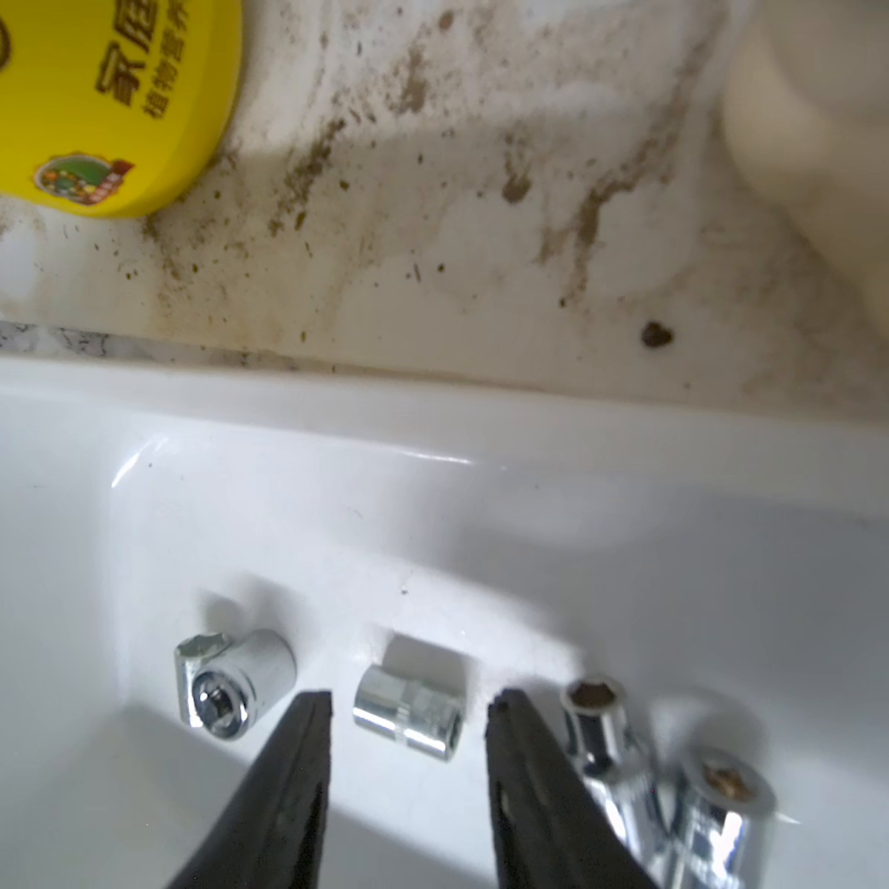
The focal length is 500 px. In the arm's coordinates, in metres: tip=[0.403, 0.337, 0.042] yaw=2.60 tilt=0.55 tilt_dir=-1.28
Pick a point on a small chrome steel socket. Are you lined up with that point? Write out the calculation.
Small chrome steel socket: pixel (406, 714)
Going straight down, the gripper lands at: (444, 655)
Gap right in the image ≈ -0.010 m
Gap up in the image ≈ -0.016 m
Image right, in the arm's axes = (cos(yaw), sin(yaw)) = (cos(2.60), sin(2.60)) = (-0.857, 0.516)
Image up, in the arm's axes = (-sin(yaw), cos(yaw)) = (-0.516, -0.857)
Move = gap right · image right + gap up · image up = -0.010 · (-0.857, 0.516) + (-0.016) · (-0.516, -0.857) = (0.017, 0.009) m
New position = tip + move = (0.403, 0.337) + (0.017, 0.009) = (0.420, 0.346) m
Distance to move = √(0.017² + 0.009²) = 0.019 m
Lined up (within 0.02 m)? 0.019 < 0.02, so yes
